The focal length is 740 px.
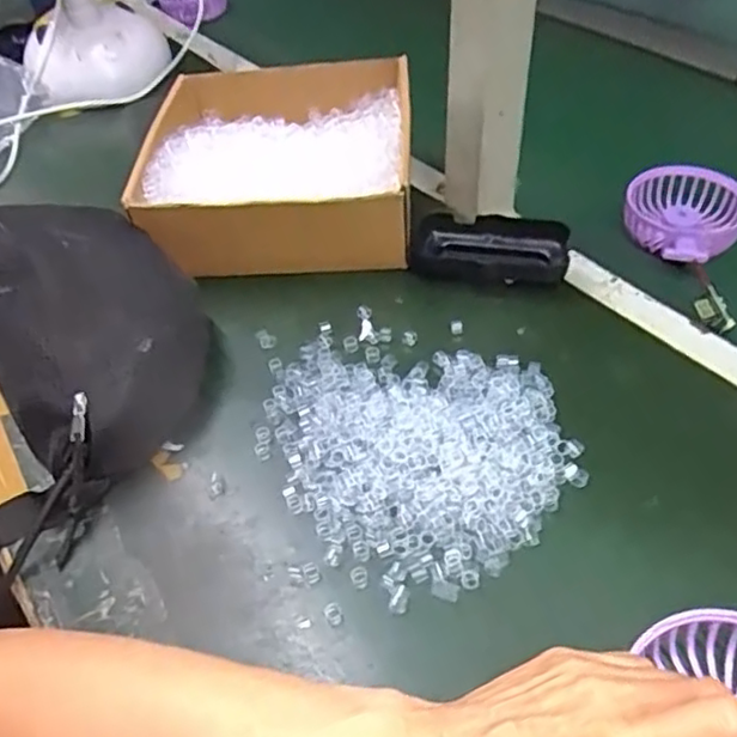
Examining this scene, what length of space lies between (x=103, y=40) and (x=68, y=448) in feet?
1.700

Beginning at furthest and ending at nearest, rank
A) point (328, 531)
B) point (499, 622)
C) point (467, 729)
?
point (328, 531) > point (499, 622) > point (467, 729)

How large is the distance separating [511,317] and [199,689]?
31.0cm

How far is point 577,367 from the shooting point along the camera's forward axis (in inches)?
18.64

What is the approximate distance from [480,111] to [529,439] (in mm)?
245

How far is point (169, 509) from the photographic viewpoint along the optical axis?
1.406ft

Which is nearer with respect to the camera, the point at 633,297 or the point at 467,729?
the point at 467,729

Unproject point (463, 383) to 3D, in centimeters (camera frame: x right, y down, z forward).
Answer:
(5.8, 0.9, 45.4)

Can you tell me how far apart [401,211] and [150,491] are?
0.246m

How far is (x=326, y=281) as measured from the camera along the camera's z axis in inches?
21.70

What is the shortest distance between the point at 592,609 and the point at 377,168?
1.082 ft

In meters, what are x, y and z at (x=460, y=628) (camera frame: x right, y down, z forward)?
(0.045, 0.129, 0.371)

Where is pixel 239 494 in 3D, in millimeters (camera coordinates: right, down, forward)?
(-76, 74, 431)

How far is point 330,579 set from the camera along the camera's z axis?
0.394 metres

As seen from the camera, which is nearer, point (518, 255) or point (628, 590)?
point (628, 590)

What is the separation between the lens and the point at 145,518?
1.395 ft

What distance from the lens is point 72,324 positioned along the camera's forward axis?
44.5 cm

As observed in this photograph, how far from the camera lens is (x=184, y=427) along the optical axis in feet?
1.503

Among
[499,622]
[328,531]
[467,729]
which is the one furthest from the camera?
[328,531]

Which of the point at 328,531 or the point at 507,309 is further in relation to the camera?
the point at 507,309

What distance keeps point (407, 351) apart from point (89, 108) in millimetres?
482

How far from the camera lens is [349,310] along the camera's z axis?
20.52 inches

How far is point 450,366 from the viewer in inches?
18.31
